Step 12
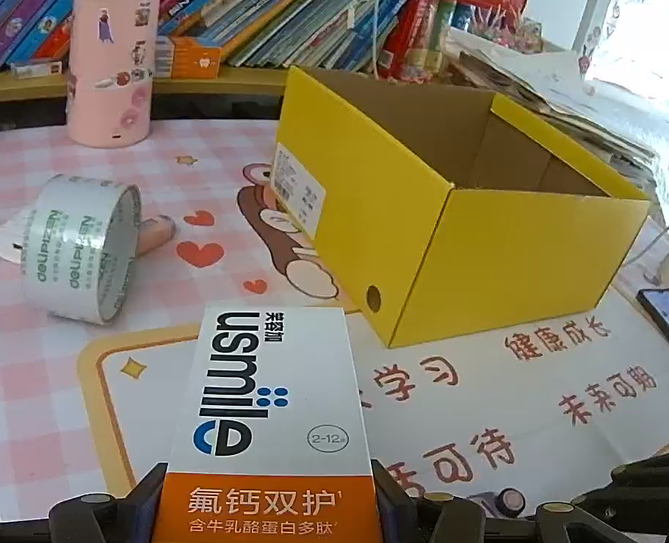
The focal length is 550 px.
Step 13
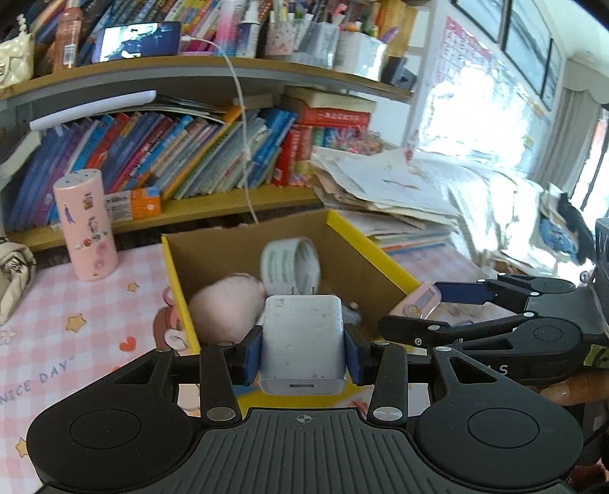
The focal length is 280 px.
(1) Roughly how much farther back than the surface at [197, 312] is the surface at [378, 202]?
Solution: 17.7 cm
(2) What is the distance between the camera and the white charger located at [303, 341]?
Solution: 13.3 cm
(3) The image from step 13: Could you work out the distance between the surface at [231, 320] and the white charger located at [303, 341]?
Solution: 17.4 cm
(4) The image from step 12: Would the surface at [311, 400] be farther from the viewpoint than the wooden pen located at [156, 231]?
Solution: no
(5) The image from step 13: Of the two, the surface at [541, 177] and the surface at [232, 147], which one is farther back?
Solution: the surface at [541, 177]
